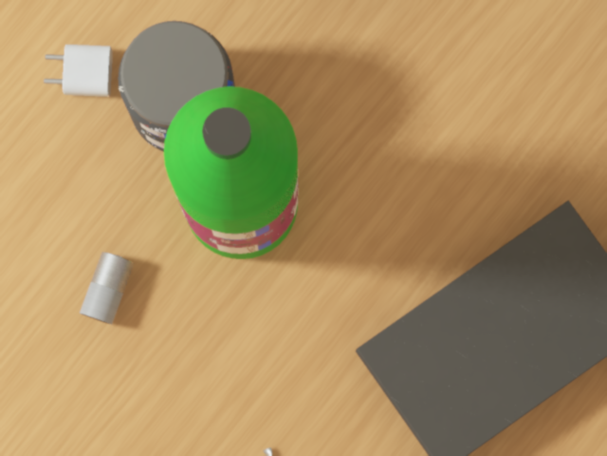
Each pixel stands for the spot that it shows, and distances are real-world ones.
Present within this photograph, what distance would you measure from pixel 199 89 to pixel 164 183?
13.1 centimetres

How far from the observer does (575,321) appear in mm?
1478

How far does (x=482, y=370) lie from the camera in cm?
147.3

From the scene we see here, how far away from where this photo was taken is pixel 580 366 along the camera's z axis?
58.03 inches

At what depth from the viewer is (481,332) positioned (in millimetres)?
1477

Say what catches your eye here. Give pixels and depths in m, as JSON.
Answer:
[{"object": "charger", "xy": [84, 70], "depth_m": 1.513}, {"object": "battery", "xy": [106, 288], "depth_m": 1.488}]

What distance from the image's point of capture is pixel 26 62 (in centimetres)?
153.7

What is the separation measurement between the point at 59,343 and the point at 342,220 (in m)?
0.237

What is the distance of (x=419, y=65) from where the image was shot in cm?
153.7

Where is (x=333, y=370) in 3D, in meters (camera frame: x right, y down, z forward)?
(0.023, 0.109, 1.506)

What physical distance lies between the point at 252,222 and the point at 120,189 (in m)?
0.230

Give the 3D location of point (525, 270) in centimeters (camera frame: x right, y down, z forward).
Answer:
(16.7, 3.2, 148.3)

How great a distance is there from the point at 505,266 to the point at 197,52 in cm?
28.3

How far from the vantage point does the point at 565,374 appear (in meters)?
1.473

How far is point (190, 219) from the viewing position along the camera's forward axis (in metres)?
1.397
